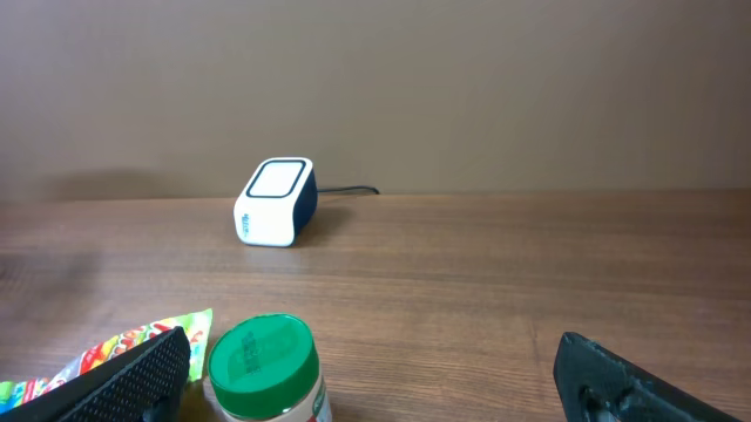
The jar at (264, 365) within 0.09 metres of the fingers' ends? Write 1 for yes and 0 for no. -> 0
